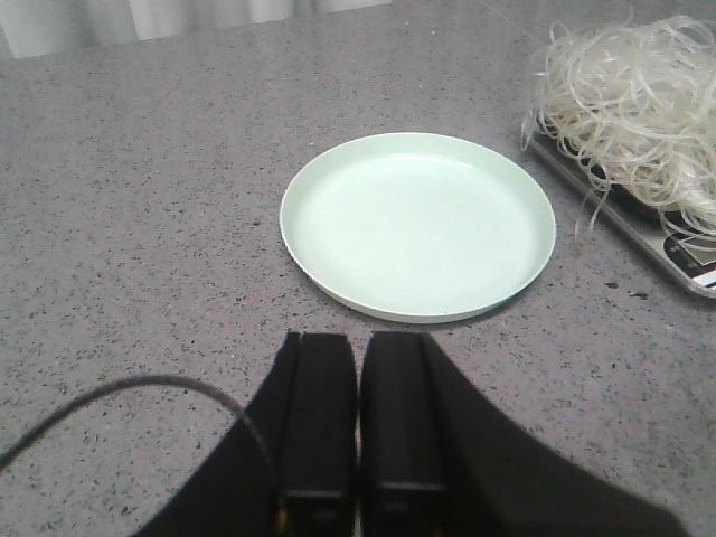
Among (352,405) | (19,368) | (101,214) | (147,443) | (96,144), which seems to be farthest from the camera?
(96,144)

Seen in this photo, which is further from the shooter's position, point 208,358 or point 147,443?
point 208,358

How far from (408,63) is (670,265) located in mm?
341

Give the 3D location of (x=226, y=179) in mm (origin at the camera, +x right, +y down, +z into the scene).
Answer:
(-104, -50, 433)

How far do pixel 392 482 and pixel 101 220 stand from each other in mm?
376

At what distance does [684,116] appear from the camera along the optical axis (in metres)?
0.344

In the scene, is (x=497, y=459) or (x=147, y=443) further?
(x=147, y=443)

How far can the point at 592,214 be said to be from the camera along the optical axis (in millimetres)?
399

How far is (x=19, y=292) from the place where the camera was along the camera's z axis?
0.349 metres

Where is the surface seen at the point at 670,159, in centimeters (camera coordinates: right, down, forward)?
(19.6, -5.3, 34.7)

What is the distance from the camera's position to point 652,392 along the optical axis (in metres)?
0.297

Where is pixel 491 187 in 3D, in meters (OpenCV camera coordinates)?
(0.101, -0.043, 0.418)

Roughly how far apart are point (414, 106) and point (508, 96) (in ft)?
0.302

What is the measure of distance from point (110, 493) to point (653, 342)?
30.0 cm

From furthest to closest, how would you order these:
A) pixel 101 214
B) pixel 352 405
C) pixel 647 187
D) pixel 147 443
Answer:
pixel 101 214 > pixel 647 187 > pixel 147 443 > pixel 352 405

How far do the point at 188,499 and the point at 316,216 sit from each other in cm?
33.3

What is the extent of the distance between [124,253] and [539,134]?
1.064 feet

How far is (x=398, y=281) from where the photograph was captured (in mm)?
351

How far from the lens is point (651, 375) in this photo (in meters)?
0.305

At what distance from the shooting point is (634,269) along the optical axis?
361 millimetres

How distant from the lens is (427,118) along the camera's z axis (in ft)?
1.636

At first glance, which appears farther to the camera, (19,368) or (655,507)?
(19,368)

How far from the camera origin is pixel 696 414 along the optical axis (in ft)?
0.943
